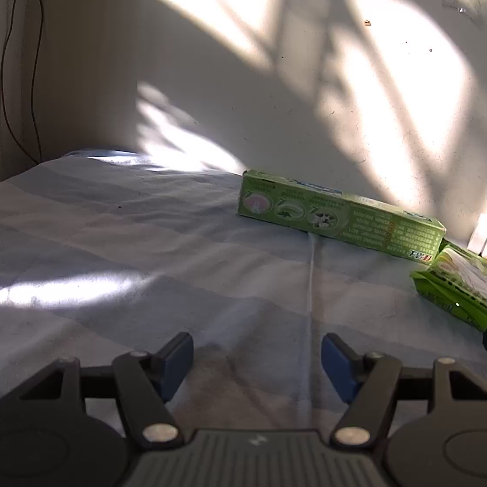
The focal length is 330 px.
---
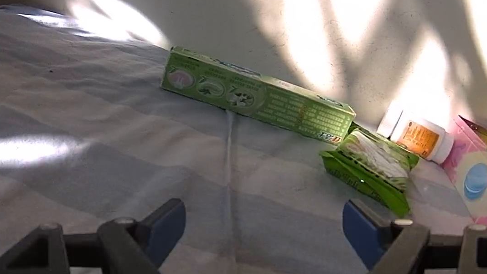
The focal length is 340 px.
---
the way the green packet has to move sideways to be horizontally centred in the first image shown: left.
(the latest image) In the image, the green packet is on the right.
